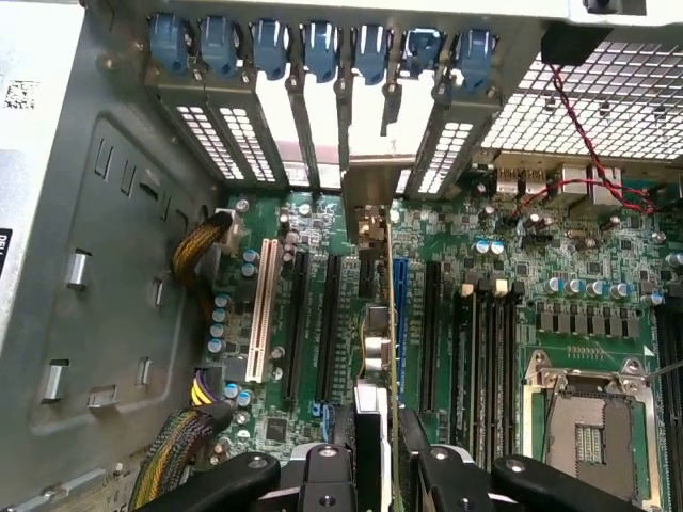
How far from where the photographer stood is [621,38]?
15.4cm

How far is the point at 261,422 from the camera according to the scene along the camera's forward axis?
248mm

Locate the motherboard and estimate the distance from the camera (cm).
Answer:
(512,267), 26.6 cm

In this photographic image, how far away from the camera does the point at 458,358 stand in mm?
247

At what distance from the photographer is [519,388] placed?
25.0 centimetres

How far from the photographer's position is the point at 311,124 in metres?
0.20

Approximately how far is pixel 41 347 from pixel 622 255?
308 millimetres

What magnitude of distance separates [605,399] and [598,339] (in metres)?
0.04

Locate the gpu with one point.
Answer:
(374,331)

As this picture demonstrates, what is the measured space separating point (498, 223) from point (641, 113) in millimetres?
94

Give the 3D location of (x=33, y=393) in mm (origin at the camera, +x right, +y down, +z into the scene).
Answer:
(-96, 41, 130)

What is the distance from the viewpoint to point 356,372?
0.25m

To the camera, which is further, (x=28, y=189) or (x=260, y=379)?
(x=260, y=379)

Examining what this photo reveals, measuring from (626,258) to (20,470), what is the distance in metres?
0.32

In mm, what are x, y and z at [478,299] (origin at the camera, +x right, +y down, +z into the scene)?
(81, 23, 248)

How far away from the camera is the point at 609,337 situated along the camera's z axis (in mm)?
255

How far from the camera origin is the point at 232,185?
27.8 cm

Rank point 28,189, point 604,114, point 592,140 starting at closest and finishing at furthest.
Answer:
point 28,189 → point 604,114 → point 592,140

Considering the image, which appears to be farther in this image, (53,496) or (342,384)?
(342,384)
